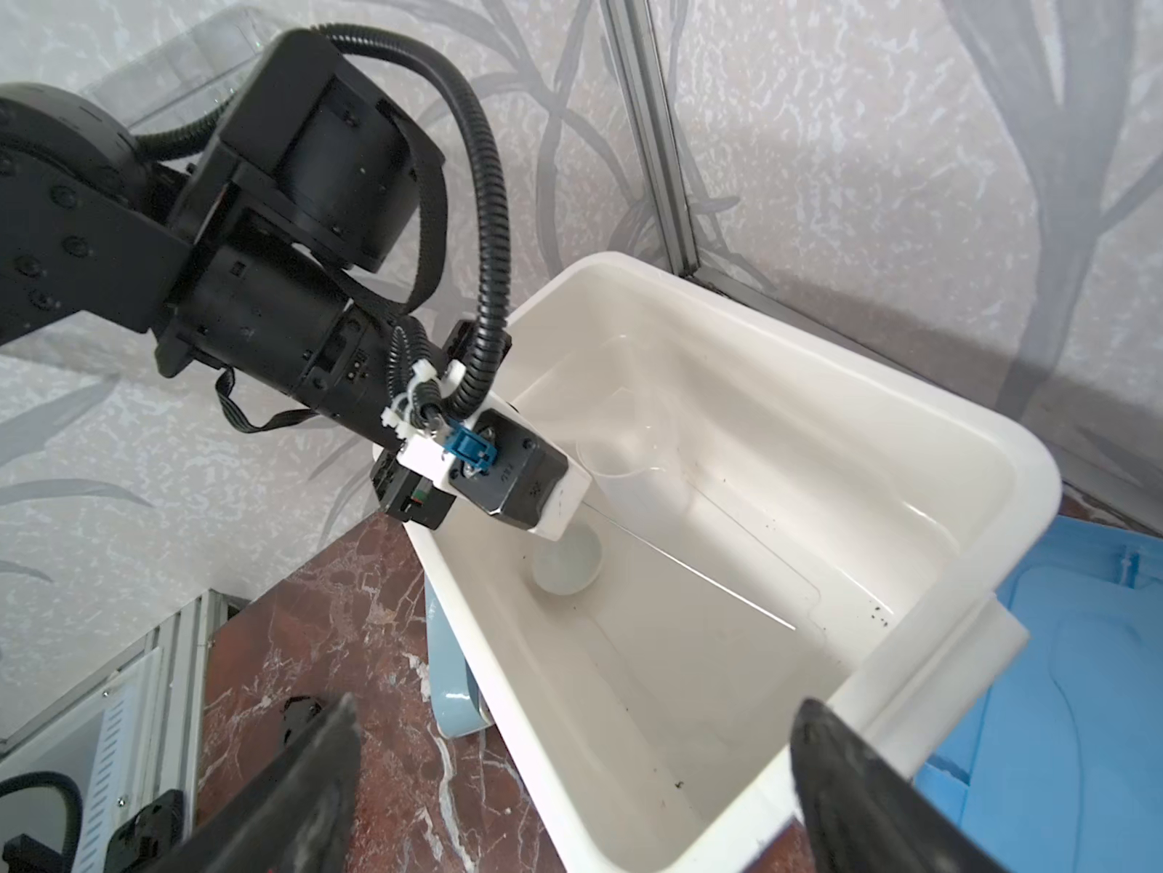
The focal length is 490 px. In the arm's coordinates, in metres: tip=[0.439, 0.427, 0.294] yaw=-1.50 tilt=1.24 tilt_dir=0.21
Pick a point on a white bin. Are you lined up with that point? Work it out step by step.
White bin: at (880, 495)
Going straight down, the gripper lands at: (737, 854)
Offset right in the picture ≈ 0.123 m
Offset up in the picture ≈ 0.138 m
Picture right, in the arm's axes = (cos(yaw), sin(yaw)) = (cos(-1.50), sin(-1.50)) = (0.071, -0.997)
Picture up, in the arm's axes = (-sin(yaw), cos(yaw)) = (0.997, 0.071)
Move = offset right · picture right + offset up · picture up = 0.123 · (0.071, -0.997) + 0.138 · (0.997, 0.071) = (0.146, -0.113) m
New position = tip + move = (0.439, 0.427) + (0.146, -0.113) = (0.585, 0.314) m
Length of the move = √(0.146² + (-0.113)²) = 0.185 m
Lined up (within 0.02 m)? 0.185 ≥ 0.02, so no
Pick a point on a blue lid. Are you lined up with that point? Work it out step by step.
Blue lid: at (1084, 774)
Going straight down, the gripper lands at: (737, 854)
Offset right in the picture ≈ 0.181 m
Offset up in the picture ≈ 0.024 m
Picture right, in the arm's axes = (cos(yaw), sin(yaw)) = (cos(-1.50), sin(-1.50)) = (0.071, -0.997)
Picture up, in the arm's axes = (-sin(yaw), cos(yaw)) = (0.997, 0.071)
Move = offset right · picture right + offset up · picture up = 0.181 · (0.071, -0.997) + 0.024 · (0.997, 0.071) = (0.037, -0.179) m
New position = tip + move = (0.439, 0.427) + (0.037, -0.179) = (0.476, 0.248) m
Length of the move = √(0.037² + (-0.179)²) = 0.183 m
Lined up (within 0.02 m)? 0.183 ≥ 0.02, so no
